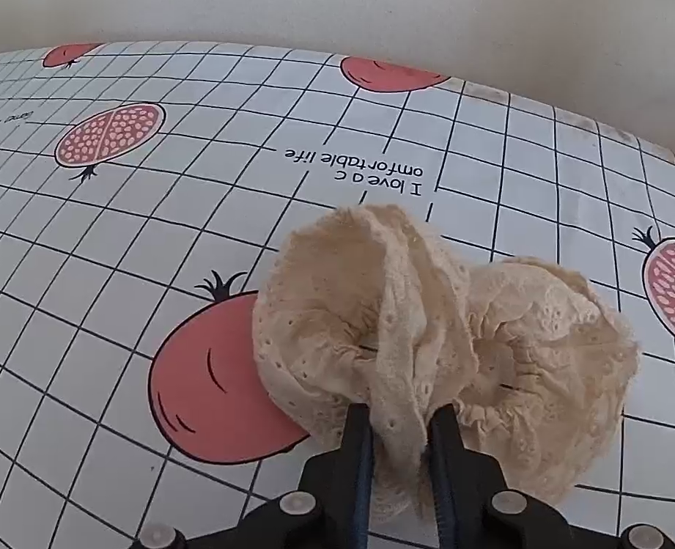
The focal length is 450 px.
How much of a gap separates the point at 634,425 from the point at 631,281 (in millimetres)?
67

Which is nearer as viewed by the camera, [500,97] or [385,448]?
[385,448]

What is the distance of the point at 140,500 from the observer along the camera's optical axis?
114mm

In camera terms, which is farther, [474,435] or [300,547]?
[474,435]

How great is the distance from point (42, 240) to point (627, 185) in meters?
0.294

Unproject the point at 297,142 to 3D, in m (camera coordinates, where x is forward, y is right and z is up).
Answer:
(0.211, -0.020, 0.064)

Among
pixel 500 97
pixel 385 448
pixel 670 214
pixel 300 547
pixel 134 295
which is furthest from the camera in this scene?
pixel 500 97

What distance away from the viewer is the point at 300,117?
22.6 cm

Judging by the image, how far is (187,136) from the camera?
0.714ft

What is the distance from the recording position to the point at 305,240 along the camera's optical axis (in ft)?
0.408

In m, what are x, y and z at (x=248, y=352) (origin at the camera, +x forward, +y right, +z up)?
(0.145, -0.030, -0.025)

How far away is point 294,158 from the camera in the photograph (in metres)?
0.204

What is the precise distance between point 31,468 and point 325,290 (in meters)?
0.119

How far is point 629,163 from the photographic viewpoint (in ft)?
0.691

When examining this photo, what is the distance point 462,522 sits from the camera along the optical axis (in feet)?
0.230

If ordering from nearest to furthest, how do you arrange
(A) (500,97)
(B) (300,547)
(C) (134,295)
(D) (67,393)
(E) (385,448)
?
(B) (300,547), (E) (385,448), (D) (67,393), (C) (134,295), (A) (500,97)

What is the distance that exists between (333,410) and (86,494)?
86mm

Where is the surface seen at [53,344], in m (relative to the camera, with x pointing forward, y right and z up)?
(0.146, -0.109, -0.024)

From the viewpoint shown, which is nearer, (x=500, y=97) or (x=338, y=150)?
(x=338, y=150)

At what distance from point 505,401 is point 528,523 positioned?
5.2cm

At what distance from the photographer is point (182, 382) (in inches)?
5.44

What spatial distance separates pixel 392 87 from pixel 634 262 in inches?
6.34

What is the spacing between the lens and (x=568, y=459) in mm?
105
